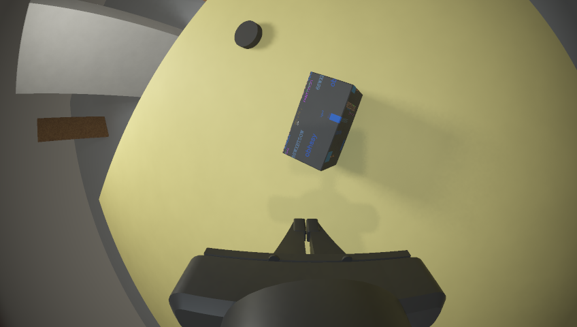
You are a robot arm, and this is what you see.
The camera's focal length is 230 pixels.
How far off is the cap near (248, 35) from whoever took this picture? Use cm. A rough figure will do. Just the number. 27
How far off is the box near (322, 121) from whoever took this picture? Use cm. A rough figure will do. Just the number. 20
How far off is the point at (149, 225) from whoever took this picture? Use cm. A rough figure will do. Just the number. 46
